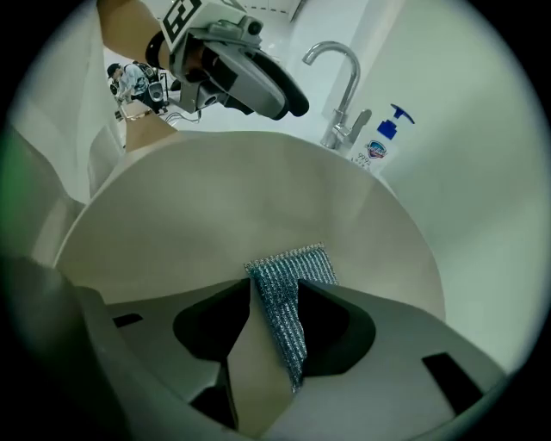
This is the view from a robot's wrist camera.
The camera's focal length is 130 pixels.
<question>If I'm looking through this camera, how far away is pixel <300, 170>? I need it in meters.</question>
<answer>0.143 metres</answer>
<question>Please tell me whether pixel <203, 123> or the pan at <232, 198> is farther from the camera.</question>
<answer>Pixel <203, 123></answer>
<question>Let me know the depth of pixel <302, 136>. I need it in meters.</question>
<answer>0.390 metres</answer>
<question>How far away does pixel <329, 225> sit from the point where this was shot? I need it in meters.</question>
<answer>0.155 metres</answer>
<question>need distance the pan at <232, 198> to pixel <329, 225>
I need it in meters.</question>
<answer>0.118 metres</answer>
<question>What's the camera depth reading for pixel <390, 257>? I need it in meters.</question>
<answer>0.125 metres</answer>
<question>What's the range from the camera to pixel <376, 226>? I need it in meters.</question>
<answer>0.138 metres</answer>
